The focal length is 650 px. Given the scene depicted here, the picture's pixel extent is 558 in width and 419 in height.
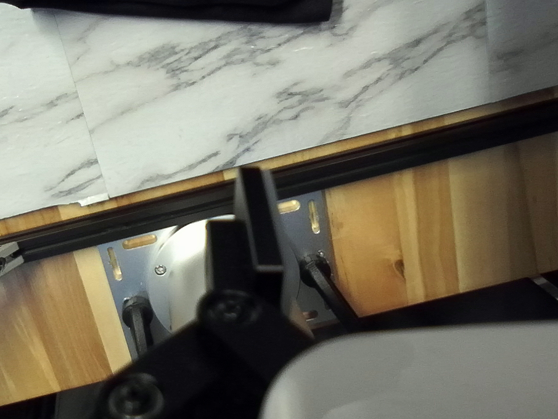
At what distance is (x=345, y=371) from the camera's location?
0.258 ft

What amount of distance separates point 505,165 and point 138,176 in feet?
0.983

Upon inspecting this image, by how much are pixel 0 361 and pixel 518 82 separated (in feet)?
1.573

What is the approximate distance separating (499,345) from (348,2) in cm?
42.7

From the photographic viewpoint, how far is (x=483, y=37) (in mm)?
510

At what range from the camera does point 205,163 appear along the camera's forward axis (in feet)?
1.641

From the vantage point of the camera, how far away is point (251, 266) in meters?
0.114

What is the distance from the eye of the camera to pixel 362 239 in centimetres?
56.5

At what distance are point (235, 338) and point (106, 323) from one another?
47.0 cm

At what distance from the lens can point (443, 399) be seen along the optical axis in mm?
76

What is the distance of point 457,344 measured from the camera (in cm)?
8.3

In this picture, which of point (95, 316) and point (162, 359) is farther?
point (95, 316)

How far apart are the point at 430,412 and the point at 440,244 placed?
52.3cm

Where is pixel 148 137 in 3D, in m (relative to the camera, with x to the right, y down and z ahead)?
(-0.099, -0.055, 0.482)

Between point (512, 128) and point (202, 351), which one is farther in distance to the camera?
point (512, 128)

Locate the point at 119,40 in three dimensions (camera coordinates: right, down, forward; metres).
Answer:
(-0.113, -0.121, 0.449)

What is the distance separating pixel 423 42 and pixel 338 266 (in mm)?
194

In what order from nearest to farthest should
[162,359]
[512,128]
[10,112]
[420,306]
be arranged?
[162,359], [10,112], [512,128], [420,306]

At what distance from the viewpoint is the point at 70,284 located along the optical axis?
0.522 meters

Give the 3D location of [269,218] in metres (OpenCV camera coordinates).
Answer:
(-0.002, 0.002, 0.125)

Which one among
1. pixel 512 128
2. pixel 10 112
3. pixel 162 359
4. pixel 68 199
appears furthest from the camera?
pixel 512 128

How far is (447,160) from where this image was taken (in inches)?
21.71

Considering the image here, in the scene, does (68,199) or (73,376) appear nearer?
(68,199)
